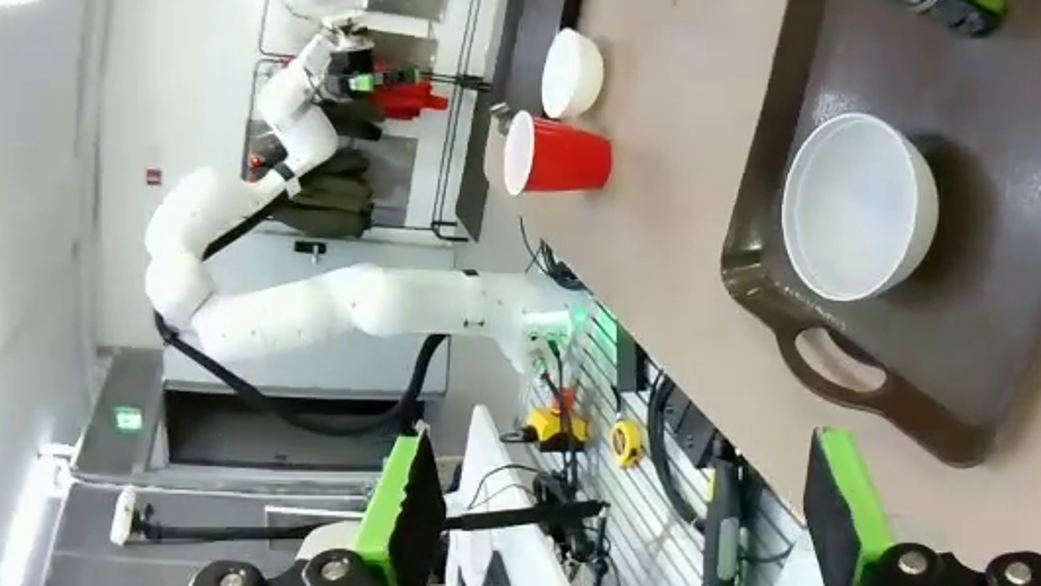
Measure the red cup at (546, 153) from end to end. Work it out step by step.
True span ≈ 12.7 cm
Endpoints: (505, 153), (611, 153)
Span in the image = 611 − 505 = 106 px
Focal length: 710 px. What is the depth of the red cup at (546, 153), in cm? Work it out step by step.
Depth = focal length × true span ÷ span in the image = 710 × 12.7 ÷ 106 = 85.1 cm
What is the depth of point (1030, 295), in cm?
34.7
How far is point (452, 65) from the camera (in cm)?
457.7
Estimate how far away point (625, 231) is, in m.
0.795
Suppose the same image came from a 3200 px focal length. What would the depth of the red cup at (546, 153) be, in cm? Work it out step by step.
Depth = focal length × true span ÷ span in the image = 3200 × 12.7 ÷ 106 = 383.4 cm
